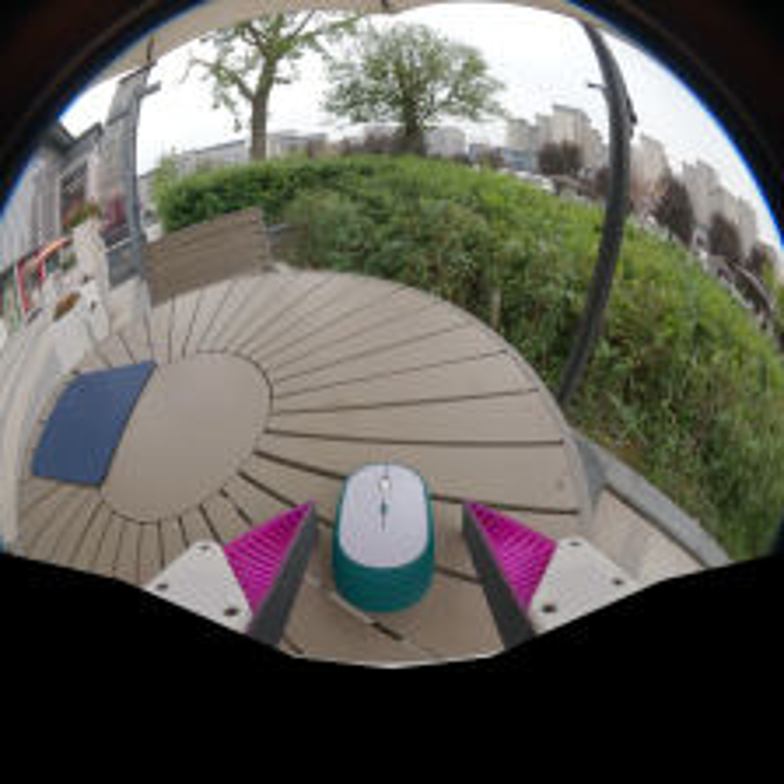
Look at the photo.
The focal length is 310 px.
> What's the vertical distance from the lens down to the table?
196 mm
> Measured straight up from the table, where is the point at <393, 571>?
31 mm
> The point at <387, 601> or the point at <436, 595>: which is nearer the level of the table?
The point at <436, 595>
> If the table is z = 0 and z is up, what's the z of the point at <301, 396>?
0 mm
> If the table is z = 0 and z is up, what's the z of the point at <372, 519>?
27 mm
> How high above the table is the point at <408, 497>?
25 mm
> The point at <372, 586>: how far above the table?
27 mm
